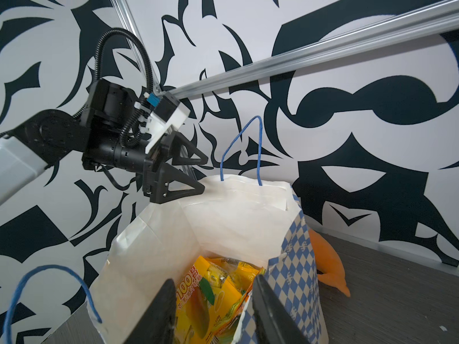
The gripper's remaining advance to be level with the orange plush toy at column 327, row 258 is 219 mm.
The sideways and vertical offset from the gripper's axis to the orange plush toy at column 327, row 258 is 224 mm right and 234 mm down.
